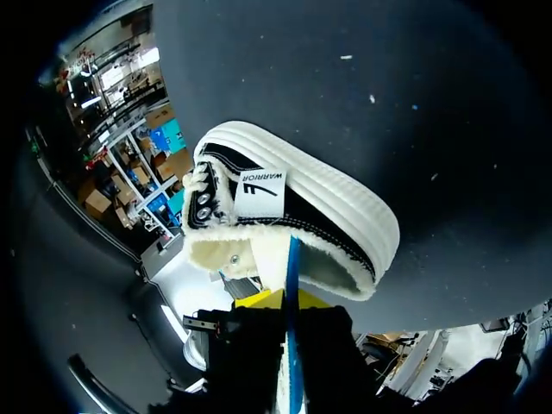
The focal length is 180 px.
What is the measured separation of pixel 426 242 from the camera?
3.77 inches

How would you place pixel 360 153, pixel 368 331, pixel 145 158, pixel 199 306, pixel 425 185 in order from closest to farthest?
pixel 425 185 → pixel 360 153 → pixel 368 331 → pixel 145 158 → pixel 199 306

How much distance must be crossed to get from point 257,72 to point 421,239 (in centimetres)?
17.2

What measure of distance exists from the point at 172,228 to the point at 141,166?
1.722m

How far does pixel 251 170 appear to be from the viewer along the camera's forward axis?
13.1 centimetres

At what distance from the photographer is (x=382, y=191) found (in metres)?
0.104

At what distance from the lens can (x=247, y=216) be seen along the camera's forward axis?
116mm

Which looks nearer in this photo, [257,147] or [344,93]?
[344,93]

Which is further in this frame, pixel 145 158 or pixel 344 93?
pixel 145 158

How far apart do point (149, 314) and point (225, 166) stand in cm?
432.1

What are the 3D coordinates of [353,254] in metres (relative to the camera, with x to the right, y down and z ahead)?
(0.036, 0.018, 0.093)

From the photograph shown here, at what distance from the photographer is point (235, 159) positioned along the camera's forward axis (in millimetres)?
143

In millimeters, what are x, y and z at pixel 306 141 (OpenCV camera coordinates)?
(14, -58, 126)

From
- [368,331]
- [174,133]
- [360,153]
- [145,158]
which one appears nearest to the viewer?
[360,153]

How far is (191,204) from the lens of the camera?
129 mm

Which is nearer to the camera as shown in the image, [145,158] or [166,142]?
[166,142]

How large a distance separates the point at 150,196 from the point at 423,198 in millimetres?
3185

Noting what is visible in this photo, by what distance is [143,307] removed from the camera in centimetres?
266.2

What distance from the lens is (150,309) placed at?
107.97 inches

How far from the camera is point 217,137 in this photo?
0.516ft

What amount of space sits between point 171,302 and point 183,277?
718 mm

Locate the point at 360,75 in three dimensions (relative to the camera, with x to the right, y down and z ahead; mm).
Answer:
(37, -73, 63)

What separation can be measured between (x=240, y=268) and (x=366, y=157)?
0.146 m
